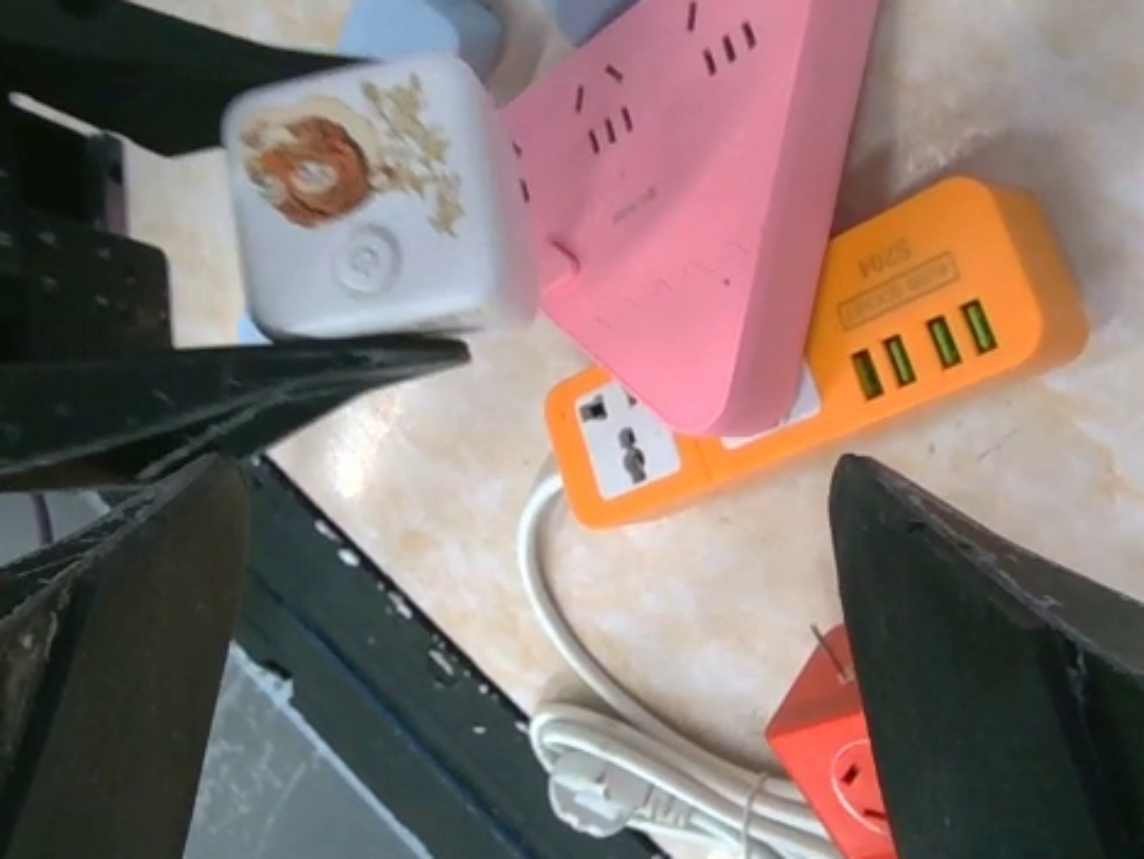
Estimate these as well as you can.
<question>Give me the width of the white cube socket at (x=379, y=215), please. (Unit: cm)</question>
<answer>Around 6.1 cm across.</answer>
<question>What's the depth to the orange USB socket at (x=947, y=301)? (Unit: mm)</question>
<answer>I'd estimate 256 mm.</answer>
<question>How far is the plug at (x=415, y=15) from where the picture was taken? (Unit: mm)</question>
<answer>Around 326 mm.</answer>
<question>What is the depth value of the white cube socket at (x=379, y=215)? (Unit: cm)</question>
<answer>Roughly 22.0 cm from the viewpoint.</answer>
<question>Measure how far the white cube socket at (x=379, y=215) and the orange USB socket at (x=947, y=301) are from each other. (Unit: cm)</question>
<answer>approx 13.7 cm</answer>
